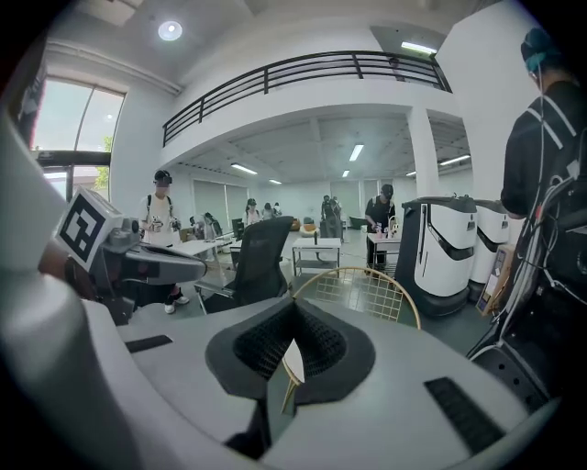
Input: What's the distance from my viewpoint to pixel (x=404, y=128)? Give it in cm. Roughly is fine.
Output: The camera is separated from pixel (x=404, y=128) by 202 centimeters.
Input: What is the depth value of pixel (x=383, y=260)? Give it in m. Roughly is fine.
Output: From where the picture was taken, pixel (x=383, y=260) is about 2.06 meters away.
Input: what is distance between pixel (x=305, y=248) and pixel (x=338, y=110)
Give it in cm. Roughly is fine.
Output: From pixel (x=305, y=248) to pixel (x=338, y=110) it is 201 centimeters.
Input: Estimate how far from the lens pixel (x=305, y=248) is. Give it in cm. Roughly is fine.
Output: Looking through the camera, pixel (x=305, y=248) is about 197 centimeters away.
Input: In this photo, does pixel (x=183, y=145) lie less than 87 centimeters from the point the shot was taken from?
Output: No.
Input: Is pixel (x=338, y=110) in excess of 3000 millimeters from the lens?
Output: No.
